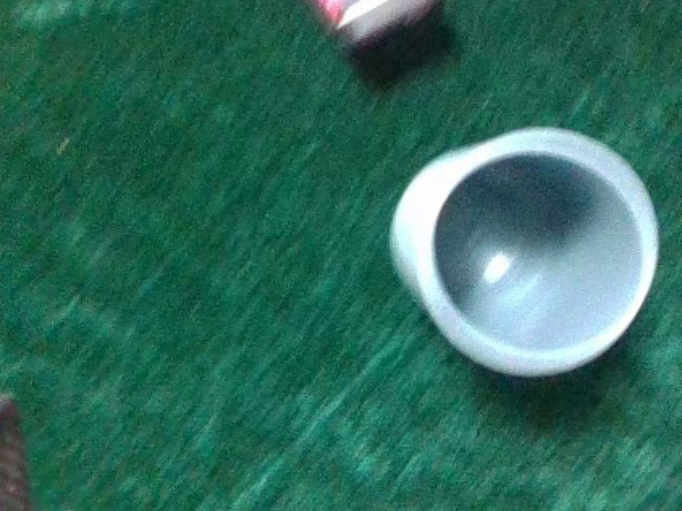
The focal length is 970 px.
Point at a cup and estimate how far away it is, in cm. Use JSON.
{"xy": [526, 230], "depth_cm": 37.7}
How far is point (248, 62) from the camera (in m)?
0.384
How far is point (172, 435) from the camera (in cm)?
38.5
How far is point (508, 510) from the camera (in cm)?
40.2
